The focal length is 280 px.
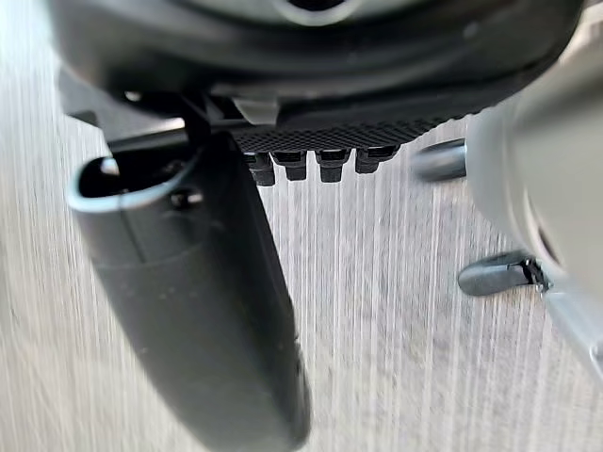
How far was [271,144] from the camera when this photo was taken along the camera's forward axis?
0.279 feet

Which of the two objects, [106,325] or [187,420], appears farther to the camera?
[106,325]

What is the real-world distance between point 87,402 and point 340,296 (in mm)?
1003

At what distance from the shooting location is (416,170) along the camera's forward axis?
0.60 m

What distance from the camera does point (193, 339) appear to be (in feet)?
0.20

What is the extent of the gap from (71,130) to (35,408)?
107.0cm

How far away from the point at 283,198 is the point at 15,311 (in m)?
1.18

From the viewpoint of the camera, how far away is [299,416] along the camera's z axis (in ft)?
0.28

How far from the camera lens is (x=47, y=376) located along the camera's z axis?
3.466ft

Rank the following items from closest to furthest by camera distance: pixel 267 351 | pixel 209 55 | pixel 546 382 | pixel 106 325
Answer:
pixel 209 55 → pixel 267 351 → pixel 546 382 → pixel 106 325

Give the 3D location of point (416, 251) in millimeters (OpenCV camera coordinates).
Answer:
(234, 46, 618)

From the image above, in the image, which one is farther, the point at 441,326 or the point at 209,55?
the point at 441,326

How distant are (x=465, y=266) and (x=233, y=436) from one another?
621 millimetres

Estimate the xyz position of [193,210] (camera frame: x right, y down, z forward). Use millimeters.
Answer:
(-20, -4, 51)

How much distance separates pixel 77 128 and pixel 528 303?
1.28 m

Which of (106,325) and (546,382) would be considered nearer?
(546,382)

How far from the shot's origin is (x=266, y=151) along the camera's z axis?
0.10m

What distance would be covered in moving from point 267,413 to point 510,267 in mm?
592

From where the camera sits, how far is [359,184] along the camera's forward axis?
2.101 feet

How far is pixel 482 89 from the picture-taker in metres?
0.05

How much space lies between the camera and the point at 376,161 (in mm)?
132

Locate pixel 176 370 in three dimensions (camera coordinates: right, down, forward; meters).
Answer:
(-0.029, 0.031, 0.063)

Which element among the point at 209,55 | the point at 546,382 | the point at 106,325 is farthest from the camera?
the point at 106,325
